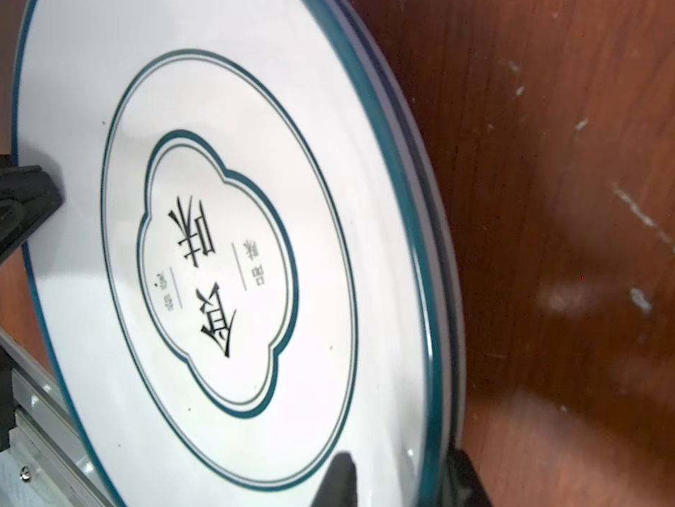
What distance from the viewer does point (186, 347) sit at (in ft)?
0.629

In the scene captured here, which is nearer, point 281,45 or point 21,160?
point 281,45

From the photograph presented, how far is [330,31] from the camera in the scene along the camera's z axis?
0.299 feet

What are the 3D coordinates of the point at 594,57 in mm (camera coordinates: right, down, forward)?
(52, -37, 88)

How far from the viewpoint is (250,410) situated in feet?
0.568

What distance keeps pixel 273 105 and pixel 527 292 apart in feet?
0.253

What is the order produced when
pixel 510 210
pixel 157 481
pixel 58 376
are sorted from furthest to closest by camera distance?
1. pixel 58 376
2. pixel 157 481
3. pixel 510 210

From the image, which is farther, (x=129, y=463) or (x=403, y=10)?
(x=129, y=463)

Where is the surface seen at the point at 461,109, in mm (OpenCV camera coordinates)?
(30, -32, 110)

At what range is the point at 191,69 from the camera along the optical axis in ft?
0.464

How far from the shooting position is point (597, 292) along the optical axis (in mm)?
99

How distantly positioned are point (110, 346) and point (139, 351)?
0.015 m

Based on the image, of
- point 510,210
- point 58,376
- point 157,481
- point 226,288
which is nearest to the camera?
point 510,210

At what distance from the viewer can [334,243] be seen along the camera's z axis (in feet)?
0.416

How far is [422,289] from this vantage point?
92 millimetres

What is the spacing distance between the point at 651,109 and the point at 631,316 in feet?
0.132

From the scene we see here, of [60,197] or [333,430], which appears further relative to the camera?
[60,197]

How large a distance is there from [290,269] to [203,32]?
6.6 centimetres

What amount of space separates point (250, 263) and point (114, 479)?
117 millimetres

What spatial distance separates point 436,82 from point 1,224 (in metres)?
0.177

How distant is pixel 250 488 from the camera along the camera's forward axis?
0.175 m

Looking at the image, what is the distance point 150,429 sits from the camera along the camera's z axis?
20.8cm

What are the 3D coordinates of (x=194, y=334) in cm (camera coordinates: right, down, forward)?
(-5.1, 2.6, 18.7)
